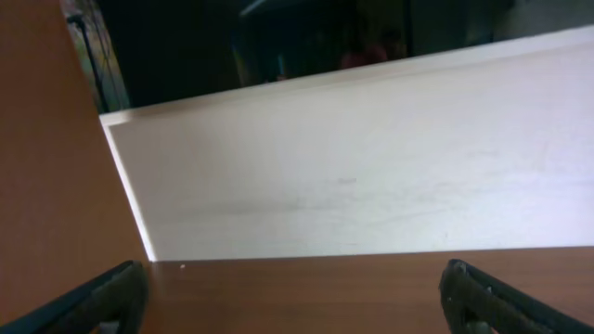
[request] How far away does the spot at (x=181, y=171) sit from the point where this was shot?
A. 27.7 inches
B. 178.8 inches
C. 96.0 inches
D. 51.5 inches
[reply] A
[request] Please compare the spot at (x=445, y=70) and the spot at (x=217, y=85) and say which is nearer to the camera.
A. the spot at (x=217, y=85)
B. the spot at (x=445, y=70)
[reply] B
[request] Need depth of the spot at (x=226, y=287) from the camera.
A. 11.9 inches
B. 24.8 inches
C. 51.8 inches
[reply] B
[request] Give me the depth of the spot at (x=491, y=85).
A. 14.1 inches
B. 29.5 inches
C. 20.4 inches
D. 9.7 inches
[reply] C
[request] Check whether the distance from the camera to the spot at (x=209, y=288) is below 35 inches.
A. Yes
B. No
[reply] A
